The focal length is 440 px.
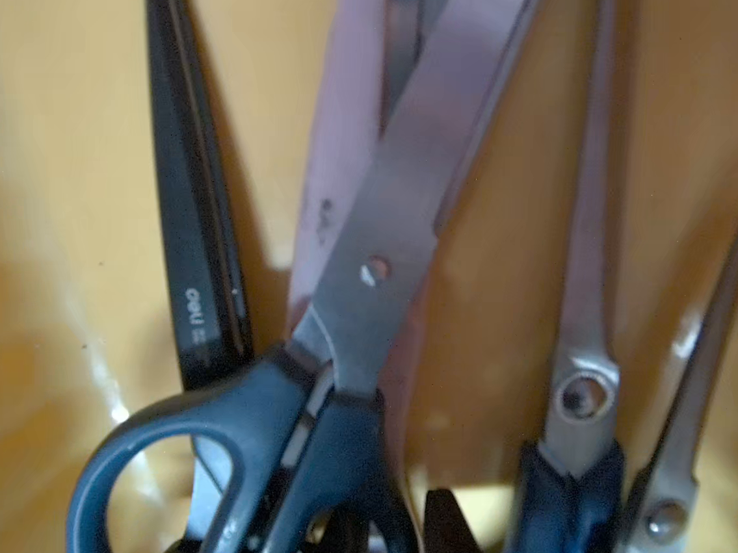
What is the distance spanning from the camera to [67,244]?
0.313 ft

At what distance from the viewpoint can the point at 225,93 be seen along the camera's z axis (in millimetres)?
80

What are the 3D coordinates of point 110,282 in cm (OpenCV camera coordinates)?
(-5.5, 0.1, 9.7)

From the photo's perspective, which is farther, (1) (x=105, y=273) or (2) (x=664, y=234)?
(1) (x=105, y=273)

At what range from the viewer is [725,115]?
6.7 cm

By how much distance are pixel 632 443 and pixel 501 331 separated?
3.6cm

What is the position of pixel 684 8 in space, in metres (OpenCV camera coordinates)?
(0.048, -0.038, 0.064)

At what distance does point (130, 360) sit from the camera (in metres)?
0.104

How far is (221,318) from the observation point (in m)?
0.086

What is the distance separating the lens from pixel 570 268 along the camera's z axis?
77mm

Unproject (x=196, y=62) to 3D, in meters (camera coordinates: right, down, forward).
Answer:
(-0.030, -0.035, 0.077)

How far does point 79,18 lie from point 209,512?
0.092 meters

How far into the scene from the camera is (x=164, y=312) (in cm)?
9.8

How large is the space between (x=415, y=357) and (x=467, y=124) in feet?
0.145

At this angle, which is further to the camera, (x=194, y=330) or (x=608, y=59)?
(x=194, y=330)

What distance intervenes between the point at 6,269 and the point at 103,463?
4.3cm

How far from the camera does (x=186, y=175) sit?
8.0 centimetres

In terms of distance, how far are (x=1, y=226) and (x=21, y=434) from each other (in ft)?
0.131

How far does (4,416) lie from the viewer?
0.092m

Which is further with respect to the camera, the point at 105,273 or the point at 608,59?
the point at 105,273
